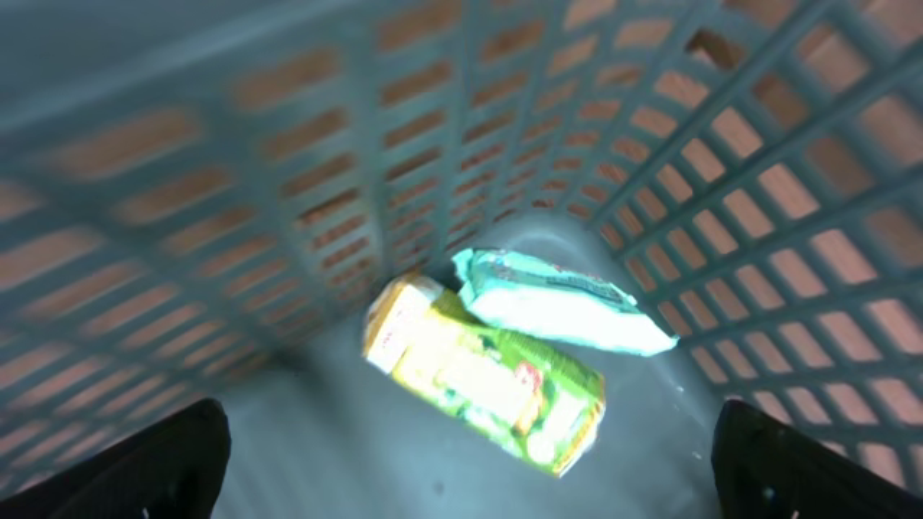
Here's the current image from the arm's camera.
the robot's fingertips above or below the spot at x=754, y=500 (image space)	above
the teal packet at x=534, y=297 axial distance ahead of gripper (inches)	5.9
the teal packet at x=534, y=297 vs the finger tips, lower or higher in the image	higher
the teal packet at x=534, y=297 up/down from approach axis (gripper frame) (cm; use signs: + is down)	5.8
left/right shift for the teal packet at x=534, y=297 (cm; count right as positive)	3.9
